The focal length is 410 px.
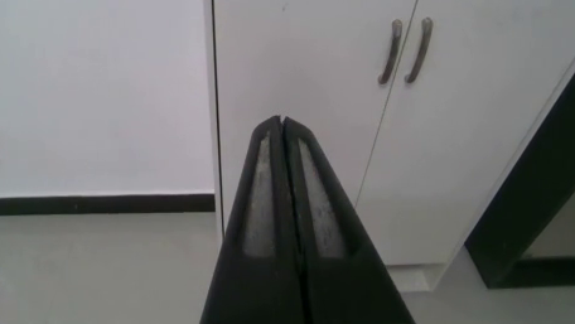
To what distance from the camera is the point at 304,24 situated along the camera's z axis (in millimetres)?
494

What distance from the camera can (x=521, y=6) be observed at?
0.528 meters

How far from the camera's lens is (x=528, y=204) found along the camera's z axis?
89.7 centimetres

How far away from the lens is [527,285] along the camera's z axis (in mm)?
1105

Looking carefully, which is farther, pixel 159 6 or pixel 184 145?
pixel 184 145

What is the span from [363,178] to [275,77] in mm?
271

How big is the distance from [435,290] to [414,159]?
1.703 ft

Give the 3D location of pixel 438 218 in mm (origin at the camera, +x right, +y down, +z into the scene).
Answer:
(287, 109, 834)

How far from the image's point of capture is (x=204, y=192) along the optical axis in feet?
3.608

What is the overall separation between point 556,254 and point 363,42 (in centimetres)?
81.1

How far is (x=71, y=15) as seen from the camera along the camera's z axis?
720mm

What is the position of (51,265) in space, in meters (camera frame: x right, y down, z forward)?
(-0.594, 0.260, 0.990)

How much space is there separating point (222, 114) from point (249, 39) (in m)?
0.118

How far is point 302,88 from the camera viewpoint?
1.841ft

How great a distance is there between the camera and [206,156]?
1.008 meters

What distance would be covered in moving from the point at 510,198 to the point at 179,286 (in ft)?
2.561

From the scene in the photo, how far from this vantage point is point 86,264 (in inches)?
39.48

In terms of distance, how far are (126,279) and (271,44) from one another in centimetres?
75.2

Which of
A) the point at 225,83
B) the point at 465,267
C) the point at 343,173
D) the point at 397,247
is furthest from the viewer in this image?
the point at 465,267

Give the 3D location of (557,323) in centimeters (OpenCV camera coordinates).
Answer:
(64.0, 38.4, 105.9)

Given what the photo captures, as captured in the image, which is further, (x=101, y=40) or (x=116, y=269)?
(x=116, y=269)

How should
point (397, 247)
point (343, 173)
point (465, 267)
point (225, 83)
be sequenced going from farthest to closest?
point (465, 267) → point (397, 247) → point (343, 173) → point (225, 83)

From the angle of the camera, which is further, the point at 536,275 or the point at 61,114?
the point at 536,275
